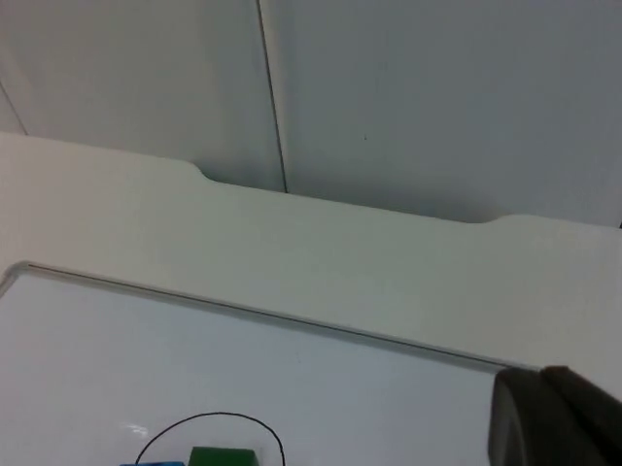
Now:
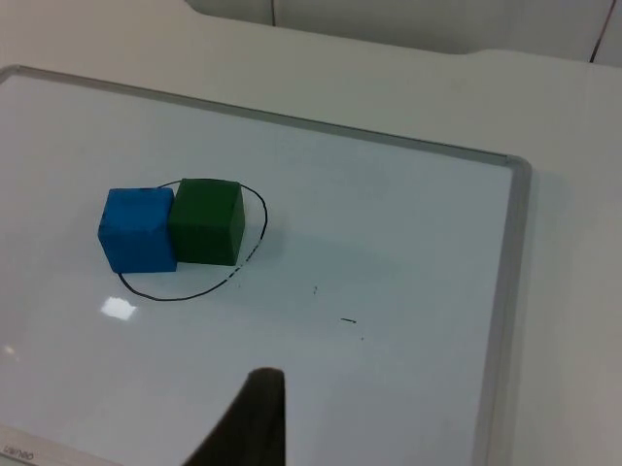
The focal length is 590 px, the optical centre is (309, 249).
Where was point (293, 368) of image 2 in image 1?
out of view
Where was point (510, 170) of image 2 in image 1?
hidden
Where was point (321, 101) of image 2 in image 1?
[335, 294]
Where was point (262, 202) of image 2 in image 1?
[280, 446]
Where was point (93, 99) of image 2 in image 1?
[103, 306]
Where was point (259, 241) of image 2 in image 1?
out of view
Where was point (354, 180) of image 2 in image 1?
[375, 404]
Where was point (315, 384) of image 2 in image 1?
out of view
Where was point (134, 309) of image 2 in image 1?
out of view
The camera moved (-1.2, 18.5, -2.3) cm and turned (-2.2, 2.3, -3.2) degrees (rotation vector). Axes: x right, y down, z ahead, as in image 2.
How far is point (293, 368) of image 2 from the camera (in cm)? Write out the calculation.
Match in image 1: out of view, so can't triangulate
Depth ~ 42.2 cm
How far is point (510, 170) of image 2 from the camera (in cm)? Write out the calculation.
Match in image 1: hidden, so can't triangulate
Depth ~ 55.9 cm
